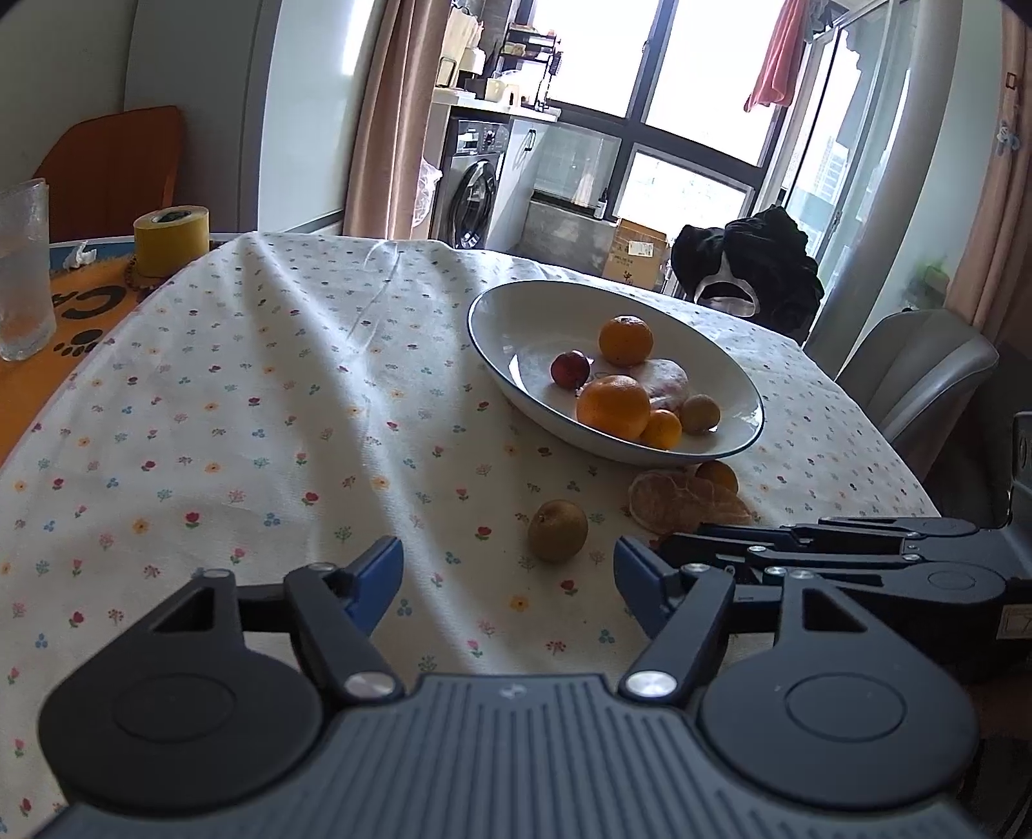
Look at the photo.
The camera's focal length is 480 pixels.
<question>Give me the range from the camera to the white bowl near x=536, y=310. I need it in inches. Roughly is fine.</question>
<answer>about 14 in</answer>
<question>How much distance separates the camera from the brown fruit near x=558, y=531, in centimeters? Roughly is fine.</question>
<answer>about 20 cm</answer>
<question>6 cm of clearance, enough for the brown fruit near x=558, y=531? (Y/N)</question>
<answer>Y</answer>
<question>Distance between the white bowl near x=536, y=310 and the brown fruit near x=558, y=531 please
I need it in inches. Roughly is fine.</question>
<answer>about 8 in</answer>
